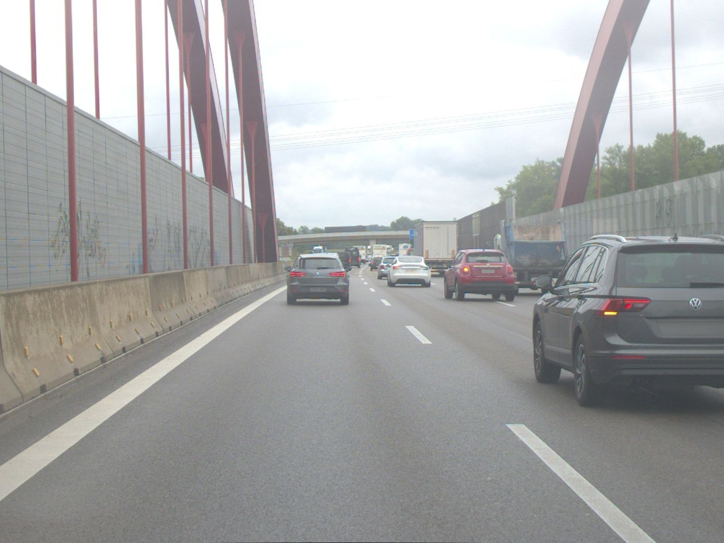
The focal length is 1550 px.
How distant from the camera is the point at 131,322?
2175 centimetres

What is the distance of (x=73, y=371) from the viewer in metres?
16.2

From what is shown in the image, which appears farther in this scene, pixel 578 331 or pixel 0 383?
pixel 578 331

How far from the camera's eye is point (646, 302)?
13.0 metres

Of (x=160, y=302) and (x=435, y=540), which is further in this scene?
(x=160, y=302)

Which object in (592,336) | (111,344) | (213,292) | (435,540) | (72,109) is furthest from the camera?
(213,292)

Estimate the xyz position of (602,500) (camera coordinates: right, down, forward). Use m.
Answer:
(1.45, 1.38, 9.41)

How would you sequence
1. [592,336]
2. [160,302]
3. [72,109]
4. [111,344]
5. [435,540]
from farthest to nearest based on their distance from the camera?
1. [72,109]
2. [160,302]
3. [111,344]
4. [592,336]
5. [435,540]

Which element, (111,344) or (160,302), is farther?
(160,302)

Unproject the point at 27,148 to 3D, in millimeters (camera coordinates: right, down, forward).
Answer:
(-6026, -2203, 27807)

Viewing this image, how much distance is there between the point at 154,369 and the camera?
744 inches

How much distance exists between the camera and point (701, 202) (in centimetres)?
5890

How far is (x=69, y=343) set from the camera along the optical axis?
16725 millimetres

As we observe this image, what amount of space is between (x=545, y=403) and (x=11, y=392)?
5.22m

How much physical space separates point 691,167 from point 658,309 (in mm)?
55286

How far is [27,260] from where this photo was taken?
27564 mm

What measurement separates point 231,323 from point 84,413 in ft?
55.7

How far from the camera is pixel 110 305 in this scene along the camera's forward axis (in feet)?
65.4

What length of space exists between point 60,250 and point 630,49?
177 ft

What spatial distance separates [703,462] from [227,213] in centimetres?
4647

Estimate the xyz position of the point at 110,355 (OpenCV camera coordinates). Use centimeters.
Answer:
(-306, 102, 1879)

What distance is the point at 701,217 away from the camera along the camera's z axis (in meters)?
58.7

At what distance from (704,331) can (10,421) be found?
19.0ft
